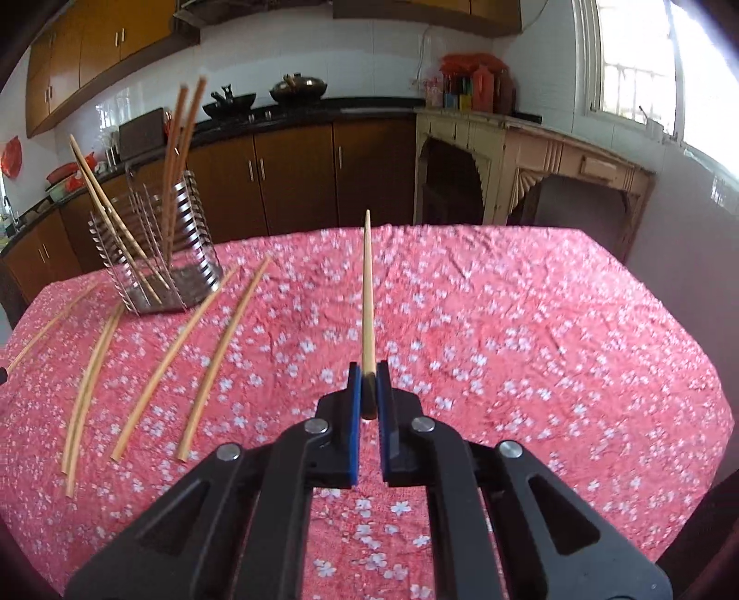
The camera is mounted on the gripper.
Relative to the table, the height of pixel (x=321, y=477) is 0.098 meters.
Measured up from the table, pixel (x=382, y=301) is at 0.000 meters.
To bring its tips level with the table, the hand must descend 0.064 meters.
